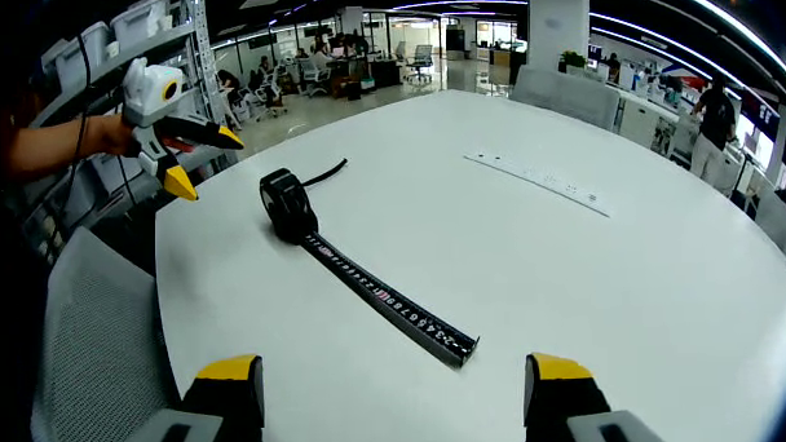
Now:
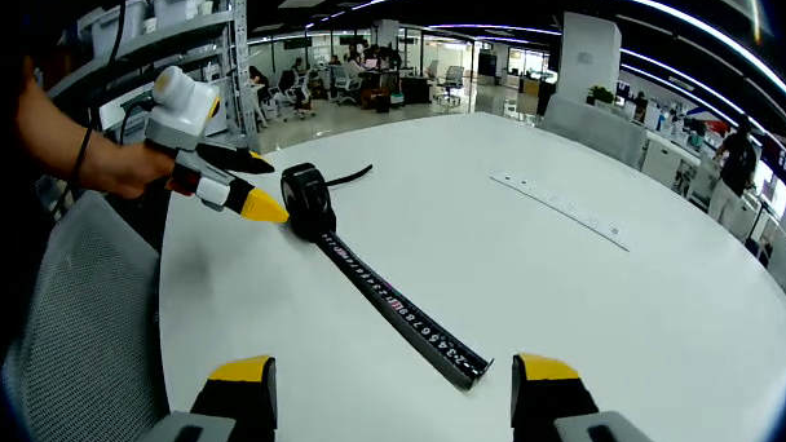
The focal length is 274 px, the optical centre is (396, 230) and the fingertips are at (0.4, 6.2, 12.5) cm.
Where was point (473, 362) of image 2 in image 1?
[461, 342]
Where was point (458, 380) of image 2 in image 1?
[448, 359]
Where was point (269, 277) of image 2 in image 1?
[260, 282]
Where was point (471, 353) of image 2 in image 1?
[458, 333]
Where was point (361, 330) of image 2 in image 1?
[350, 322]
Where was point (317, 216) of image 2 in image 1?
[298, 219]
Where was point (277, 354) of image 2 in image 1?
[262, 353]
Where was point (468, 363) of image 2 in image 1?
[457, 343]
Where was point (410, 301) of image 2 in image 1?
[396, 291]
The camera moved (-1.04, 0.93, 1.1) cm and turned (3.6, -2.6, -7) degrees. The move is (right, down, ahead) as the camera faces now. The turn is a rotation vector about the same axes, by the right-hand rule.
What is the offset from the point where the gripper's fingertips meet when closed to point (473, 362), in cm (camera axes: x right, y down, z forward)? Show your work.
In image 1: (461, 342)
Lens distortion: too large to triangulate
Depth by eye ~ 19.1 cm
Right of the camera ~ 6.0 cm
Down from the camera ~ 10.3 cm
From the fingertips = (right, down, depth) - fingertips = (6.0, 10.3, 19.1) - (0.4, 6.2, 12.5) = (5.6, 4.1, 6.6) cm
Between the fingers? no
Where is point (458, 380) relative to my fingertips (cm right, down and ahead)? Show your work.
In image 1: (448, 359)
Lens distortion: too large to triangulate
Depth by eye ~ 18.9 cm
Right of the camera ~ 4.9 cm
Down from the camera ~ 11.8 cm
From the fingertips = (right, down, depth) - fingertips = (4.9, 11.8, 18.9) - (0.4, 6.2, 12.5) = (4.5, 5.6, 6.4) cm
Between the fingers? no
